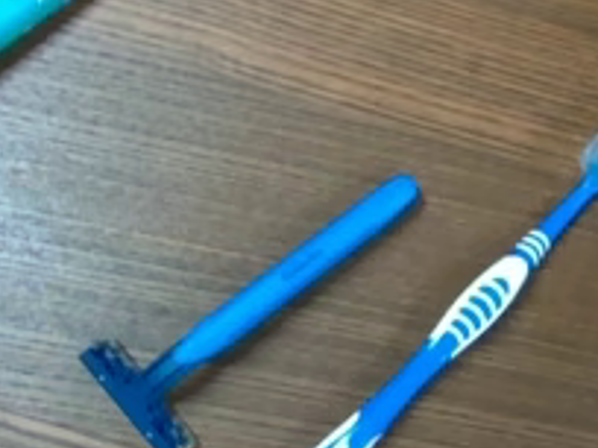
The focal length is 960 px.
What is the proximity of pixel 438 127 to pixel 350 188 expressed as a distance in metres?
0.04

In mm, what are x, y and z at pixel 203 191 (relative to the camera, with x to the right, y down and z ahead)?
(-28, -10, 311)

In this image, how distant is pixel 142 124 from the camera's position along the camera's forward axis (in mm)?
315

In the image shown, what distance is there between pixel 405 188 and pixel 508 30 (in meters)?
0.07

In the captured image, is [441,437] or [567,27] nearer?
[441,437]

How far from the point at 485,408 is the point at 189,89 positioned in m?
0.14

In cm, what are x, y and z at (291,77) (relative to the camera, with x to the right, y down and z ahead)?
(-0.1, -4.7, 31.7)

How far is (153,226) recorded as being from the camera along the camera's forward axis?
1.012 feet

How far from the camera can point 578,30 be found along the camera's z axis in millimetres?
320

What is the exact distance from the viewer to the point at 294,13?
12.66 inches

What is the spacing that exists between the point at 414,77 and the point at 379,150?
0.03m

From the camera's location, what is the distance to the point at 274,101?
0.32 meters

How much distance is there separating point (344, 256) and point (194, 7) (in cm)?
9.5

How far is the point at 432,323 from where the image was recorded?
30.2cm

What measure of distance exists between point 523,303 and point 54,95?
16.1 centimetres

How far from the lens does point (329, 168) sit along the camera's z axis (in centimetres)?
31.2

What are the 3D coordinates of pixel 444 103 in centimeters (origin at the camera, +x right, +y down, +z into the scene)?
(4.9, -4.0, 31.5)

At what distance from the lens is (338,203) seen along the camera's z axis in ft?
1.01

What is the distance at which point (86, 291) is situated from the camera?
1.001ft
